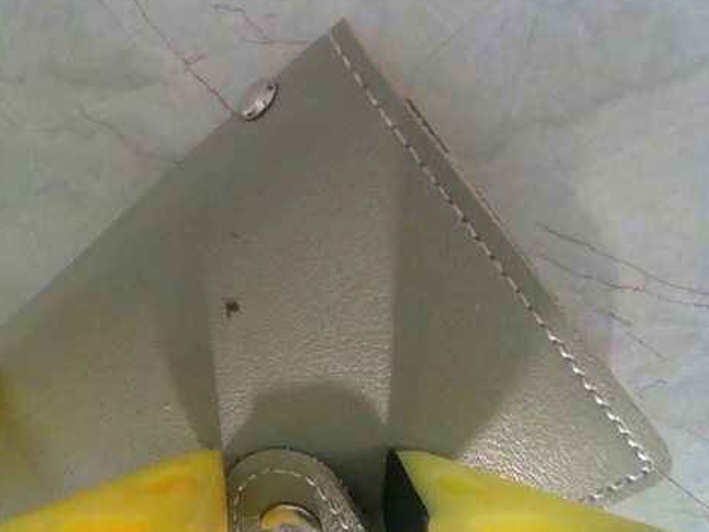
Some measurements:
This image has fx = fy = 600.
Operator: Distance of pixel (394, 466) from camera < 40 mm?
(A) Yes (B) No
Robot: B
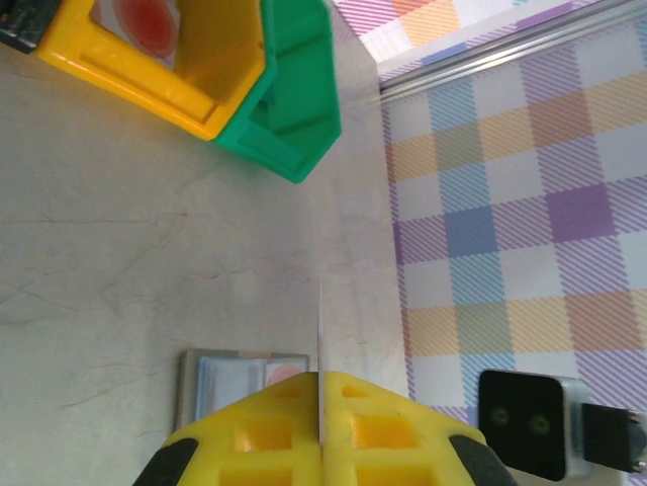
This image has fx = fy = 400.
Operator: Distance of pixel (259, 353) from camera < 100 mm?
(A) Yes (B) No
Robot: B
